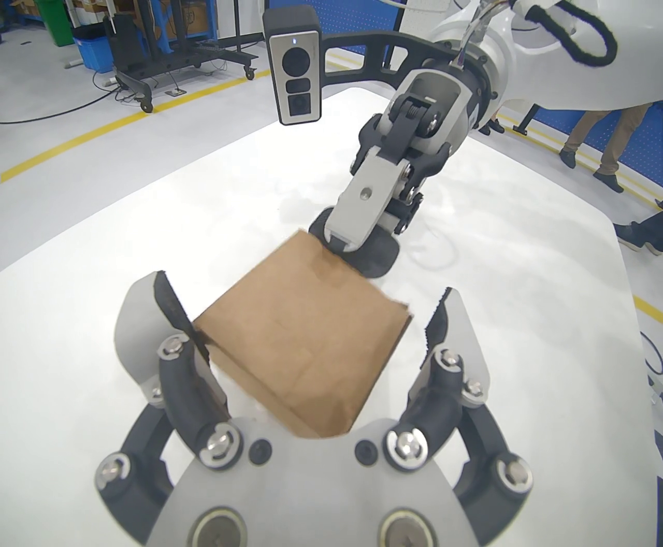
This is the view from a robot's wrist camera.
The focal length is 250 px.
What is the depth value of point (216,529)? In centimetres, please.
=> It's roughly 4.7 cm from the lens.
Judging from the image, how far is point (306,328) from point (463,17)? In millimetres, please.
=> I'd say 235 mm.
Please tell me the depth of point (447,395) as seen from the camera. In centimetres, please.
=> About 7.2 cm.
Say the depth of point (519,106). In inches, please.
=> 85.4 in, roughly.
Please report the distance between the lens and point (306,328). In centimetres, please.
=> Close to 11.9 cm.
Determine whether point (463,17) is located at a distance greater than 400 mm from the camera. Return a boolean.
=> false
